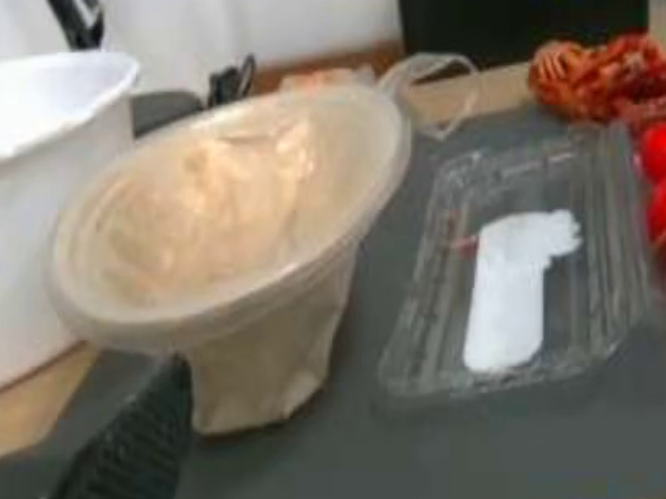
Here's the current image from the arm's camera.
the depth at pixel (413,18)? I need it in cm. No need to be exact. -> 72 cm.
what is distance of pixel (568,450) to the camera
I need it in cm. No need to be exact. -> 28 cm.
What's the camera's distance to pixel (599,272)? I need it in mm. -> 345 mm.
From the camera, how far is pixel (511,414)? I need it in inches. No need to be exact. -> 12 in.
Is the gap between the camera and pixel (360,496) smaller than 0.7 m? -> Yes.
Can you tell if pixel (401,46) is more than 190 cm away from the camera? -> No.
